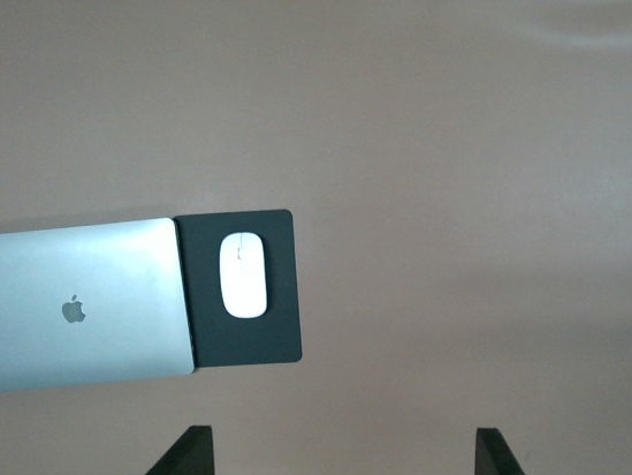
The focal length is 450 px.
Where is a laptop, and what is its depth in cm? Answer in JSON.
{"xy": [93, 311], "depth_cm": 59.5}
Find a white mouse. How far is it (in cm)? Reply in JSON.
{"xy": [242, 248], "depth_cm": 59.2}
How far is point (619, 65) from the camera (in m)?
0.585
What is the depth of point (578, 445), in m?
0.638
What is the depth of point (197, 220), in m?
0.595
